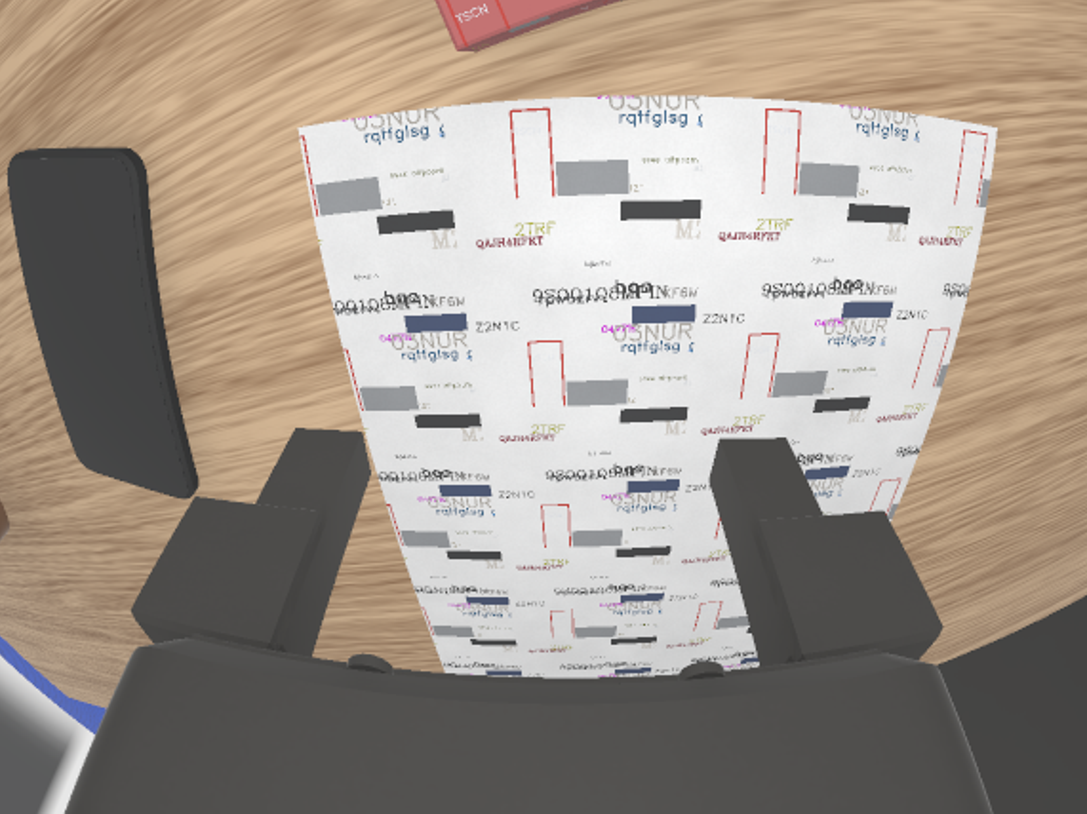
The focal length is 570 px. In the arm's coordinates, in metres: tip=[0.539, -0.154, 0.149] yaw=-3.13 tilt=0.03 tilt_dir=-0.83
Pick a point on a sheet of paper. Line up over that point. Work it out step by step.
Sheet of paper: at (632, 345)
Going straight down, the gripper lands at: (548, 301)
Gap right in the image: about 0.026 m
Gap up in the image: about -0.013 m
Image right, in the arm's axes = (cos(yaw), sin(yaw)) = (cos(-3.13), sin(-3.13)) = (-1.000, -0.012)
Image up, in the arm's axes = (-sin(yaw), cos(yaw)) = (0.012, -1.000)
Move = gap right * image right + gap up * image up = 0.026 * (-1.000, -0.012) + (-0.013) * (0.012, -1.000) = (-0.026, 0.013) m
Goal = tip + move = (0.539, -0.154) + (-0.026, 0.013) = (0.513, -0.141) m
Length of the move = sqrt((-0.026)^2 + 0.013^2) = 0.029 m
Already lined up (within 0.02 m)? 0.029 >= 0.02, so no
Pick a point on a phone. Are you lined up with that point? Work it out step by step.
Phone: at (101, 310)
Going straight down, the gripper lands at: (548, 301)
Gap right in the image: about -0.158 m
Gap up in the image: about 0.000 m
Image right, in the arm's axes = (cos(yaw), sin(yaw)) = (cos(-3.13), sin(-3.13)) = (-1.000, -0.012)
Image up, in the arm's axes = (-sin(yaw), cos(yaw)) = (0.012, -1.000)
Move = gap right * image right + gap up * image up = -0.158 * (-1.000, -0.012) + 0.000 * (0.012, -1.000) = (0.158, 0.002) m
Goal = tip + move = (0.539, -0.154) + (0.158, 0.002) = (0.697, -0.152) m
Length of the move = sqrt(0.158^2 + 0.002^2) = 0.158 m
Lined up (within 0.02 m)? 0.158 >= 0.02, so no
